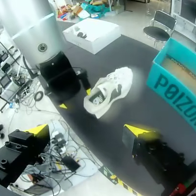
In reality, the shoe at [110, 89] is 12 centimeters wide.
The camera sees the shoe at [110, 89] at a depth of 40 centimeters.
